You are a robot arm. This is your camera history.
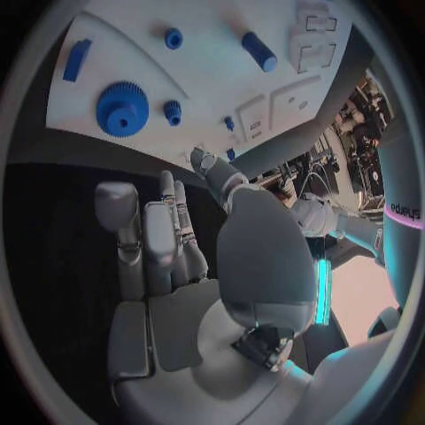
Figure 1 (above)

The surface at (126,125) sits 0.102 m from the camera.
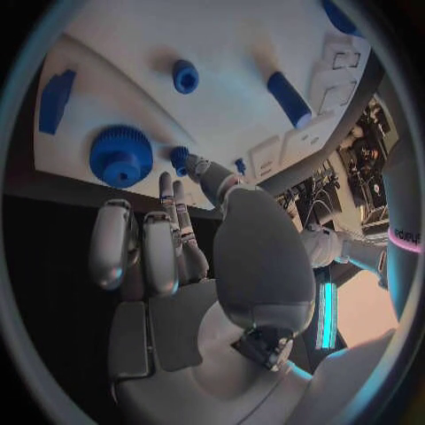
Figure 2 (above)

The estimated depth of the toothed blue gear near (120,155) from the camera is 0.076 m.
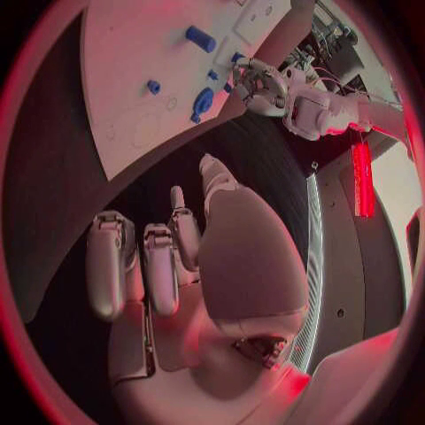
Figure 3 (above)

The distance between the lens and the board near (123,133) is 0.136 m.
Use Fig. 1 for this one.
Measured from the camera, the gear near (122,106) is 0.081 m away.
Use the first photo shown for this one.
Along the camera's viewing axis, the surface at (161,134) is 0.164 m out.
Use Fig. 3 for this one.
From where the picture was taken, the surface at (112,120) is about 0.105 m away.
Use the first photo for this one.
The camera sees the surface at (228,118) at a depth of 0.183 m.
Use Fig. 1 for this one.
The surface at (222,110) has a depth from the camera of 0.164 m.
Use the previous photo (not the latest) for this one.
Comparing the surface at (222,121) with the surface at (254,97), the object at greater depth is the surface at (222,121).
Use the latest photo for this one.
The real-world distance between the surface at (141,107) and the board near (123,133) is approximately 0.040 m.
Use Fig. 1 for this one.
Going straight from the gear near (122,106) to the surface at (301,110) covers 0.329 m.
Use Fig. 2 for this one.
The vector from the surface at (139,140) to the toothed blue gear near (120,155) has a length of 0.019 m.
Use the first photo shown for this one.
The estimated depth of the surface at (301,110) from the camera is 0.184 m.
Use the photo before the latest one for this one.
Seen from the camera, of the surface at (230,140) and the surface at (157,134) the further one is the surface at (230,140).
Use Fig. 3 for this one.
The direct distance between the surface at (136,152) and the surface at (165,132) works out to 0.072 m.
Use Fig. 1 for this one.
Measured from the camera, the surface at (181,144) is 0.207 m away.
